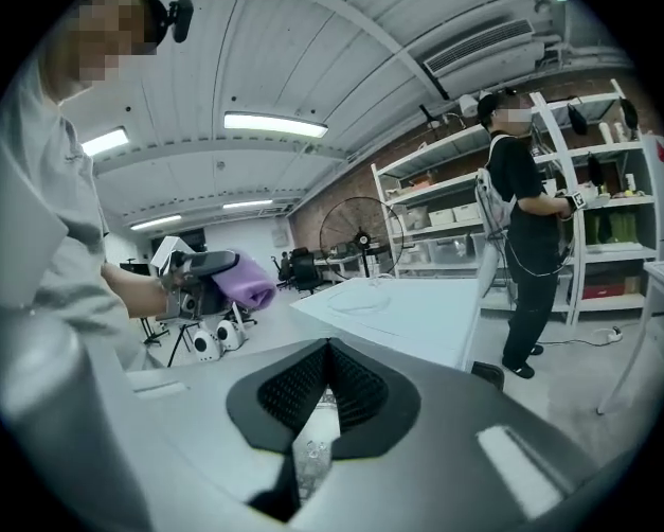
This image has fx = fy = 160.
- proximity winner the spot at pixel column 219, row 164 vs the spot at pixel column 285, row 256: The spot at pixel column 219, row 164.
- viewer distance to the spot at pixel column 287, row 197: 4.23 meters.
- the spot at pixel column 266, row 319 vs the spot at pixel column 465, row 208 depth delta: 1.60 meters.
- viewer distance to the spot at pixel column 318, row 126: 1.52 meters.
